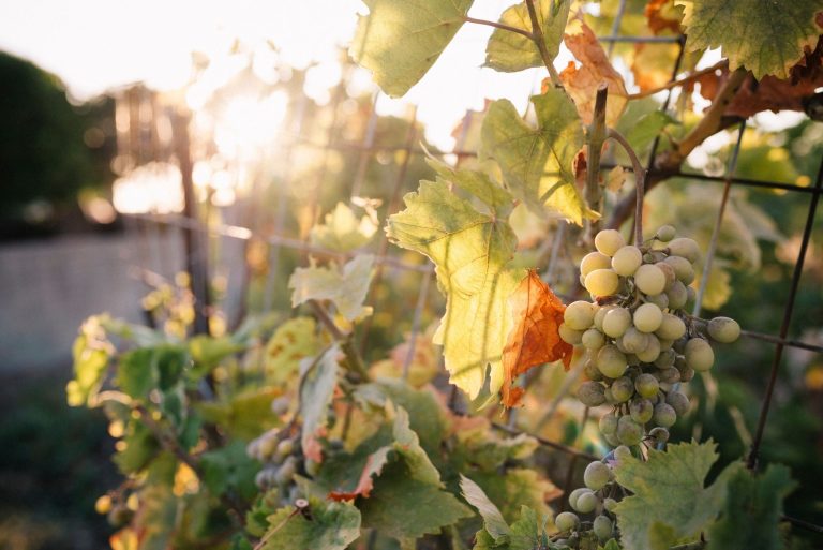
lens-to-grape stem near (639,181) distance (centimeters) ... 45.6
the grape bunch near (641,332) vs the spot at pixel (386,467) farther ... spot at pixel (386,467)
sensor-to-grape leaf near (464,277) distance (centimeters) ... 46.7
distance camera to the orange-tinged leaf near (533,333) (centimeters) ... 45.3
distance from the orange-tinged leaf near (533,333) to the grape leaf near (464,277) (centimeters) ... 4.7
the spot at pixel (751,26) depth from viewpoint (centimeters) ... 44.5
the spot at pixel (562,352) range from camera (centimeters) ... 45.9
